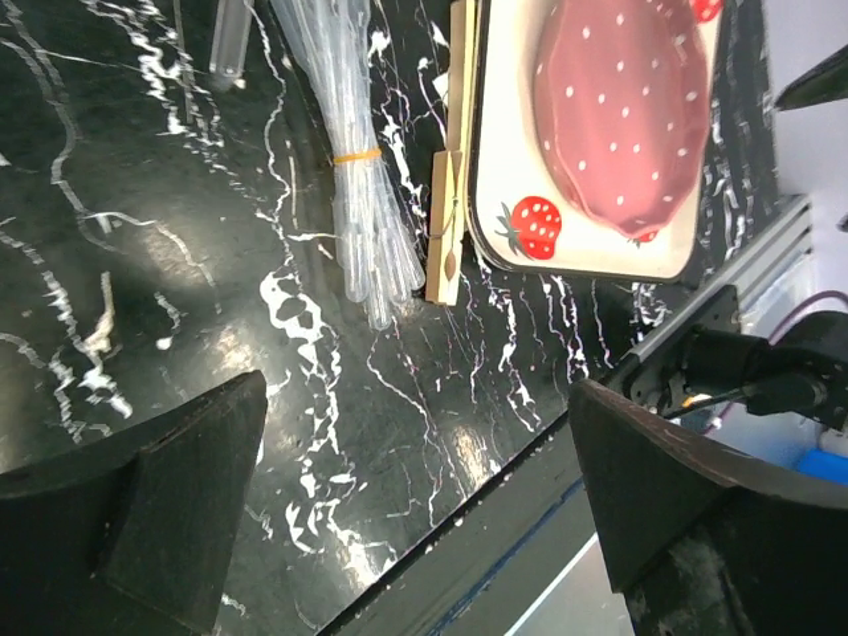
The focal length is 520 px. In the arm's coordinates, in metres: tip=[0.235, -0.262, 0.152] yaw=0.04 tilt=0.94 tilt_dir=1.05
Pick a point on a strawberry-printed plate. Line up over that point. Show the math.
Strawberry-printed plate: at (531, 225)
Where the gripper would land: (258, 334)
Gap right in the image ≈ 0.188 m
Gap up in the image ≈ 0.065 m
Image right, in the arm's axes = (cos(yaw), sin(yaw)) = (cos(0.04), sin(0.04)) = (0.999, 0.040)
Image up, in the arm's axes = (-sin(yaw), cos(yaw)) = (-0.040, 0.999)
Move = gap right · image right + gap up · image up = 0.188 · (0.999, 0.040) + 0.065 · (-0.040, 0.999) = (0.185, 0.072) m
Goal = tip + move = (0.235, -0.262) + (0.185, 0.072) = (0.420, -0.190) m
Length of the move = √(0.185² + 0.072²) = 0.199 m
Lined up already (within 0.02 m)? 0.199 ≥ 0.02, so no
